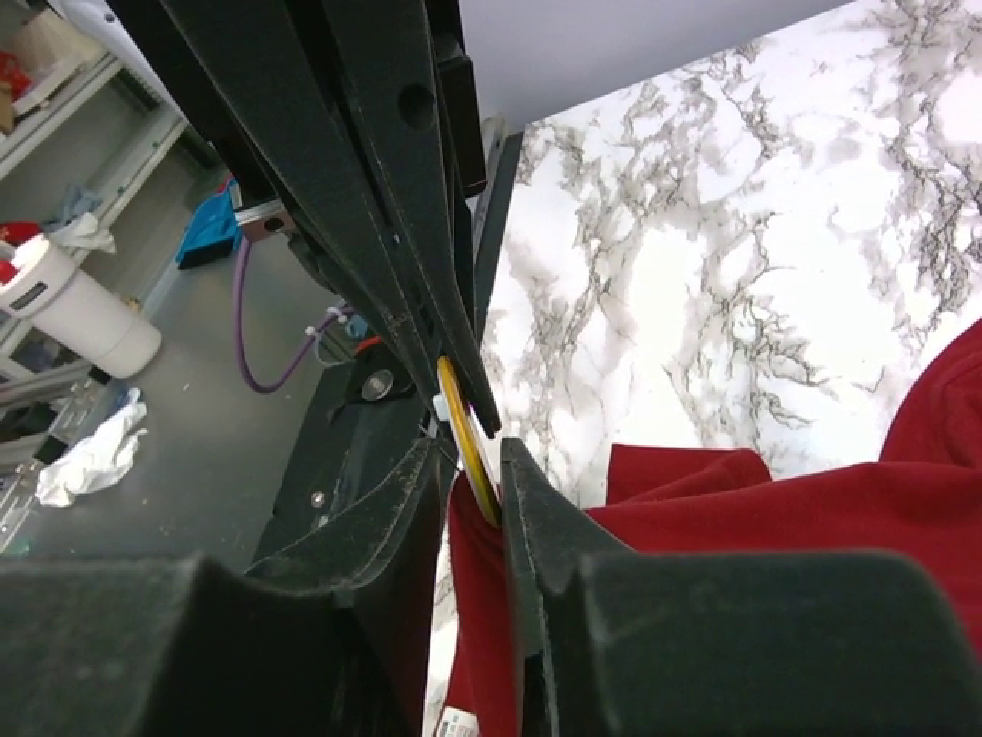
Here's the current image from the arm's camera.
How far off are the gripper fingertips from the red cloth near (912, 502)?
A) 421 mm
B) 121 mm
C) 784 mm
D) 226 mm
D) 226 mm
